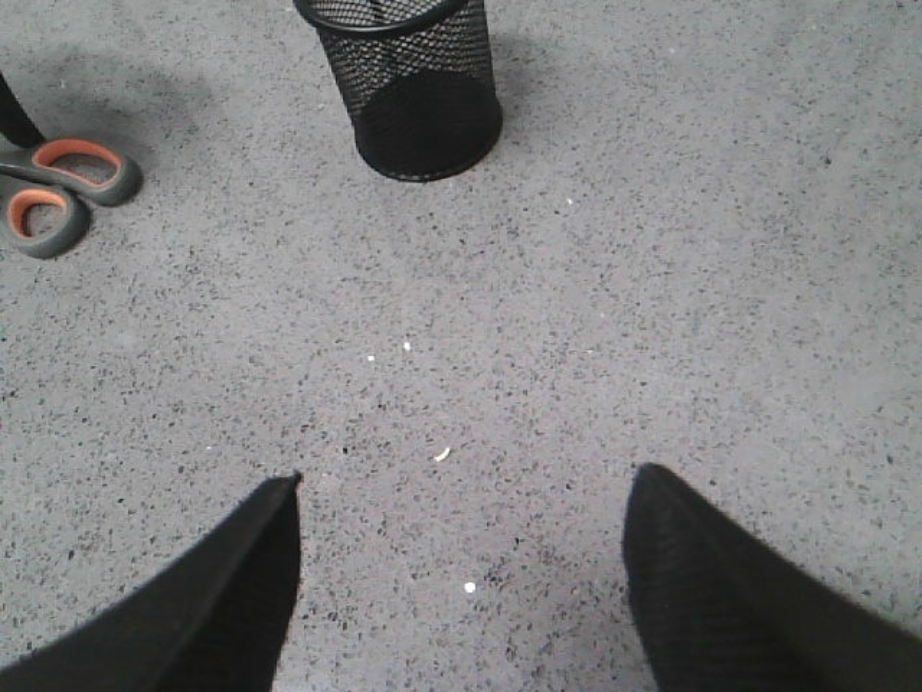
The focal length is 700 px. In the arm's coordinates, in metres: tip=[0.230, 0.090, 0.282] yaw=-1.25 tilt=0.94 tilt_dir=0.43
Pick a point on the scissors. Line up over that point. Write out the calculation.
Scissors: pixel (33, 180)
Where the gripper would land: (545, 665)
Gap right in the image: about -0.266 m
Gap up in the image: about 0.263 m
Image right, in the arm's axes = (cos(yaw), sin(yaw)) = (cos(-1.25), sin(-1.25)) = (0.315, -0.949)
Image up, in the arm's axes = (-sin(yaw), cos(yaw)) = (0.949, 0.315)
Move = gap right * image right + gap up * image up = -0.266 * (0.315, -0.949) + 0.263 * (0.949, 0.315) = (0.166, 0.335) m
Goal = tip + move = (0.230, 0.090) + (0.166, 0.335) = (0.396, 0.425) m
Distance to move = sqrt(0.166^2 + 0.335^2) = 0.374 m
Lined up to begin with (within 0.02 m)? 0.374 >= 0.02, so no
